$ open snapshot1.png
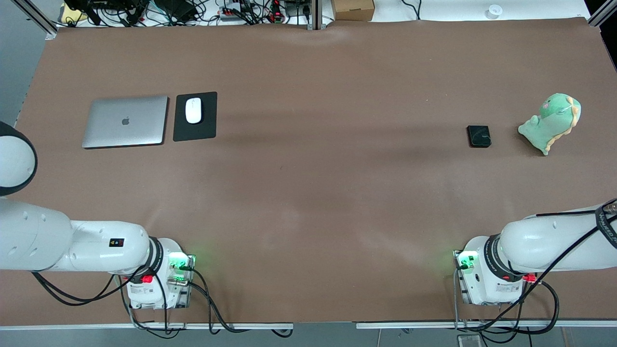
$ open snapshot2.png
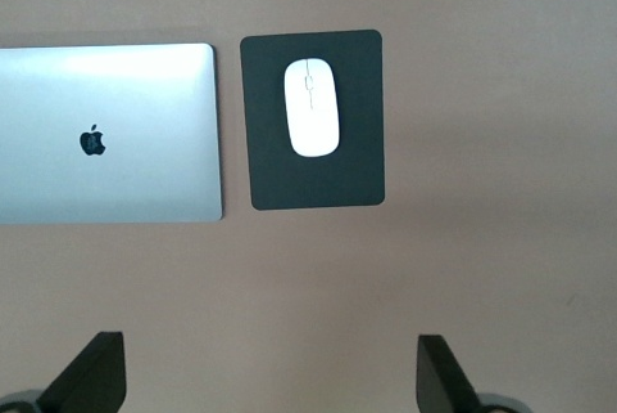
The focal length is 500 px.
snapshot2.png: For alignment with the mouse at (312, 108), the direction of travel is right.
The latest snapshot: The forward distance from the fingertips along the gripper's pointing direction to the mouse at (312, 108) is 40.9 cm.
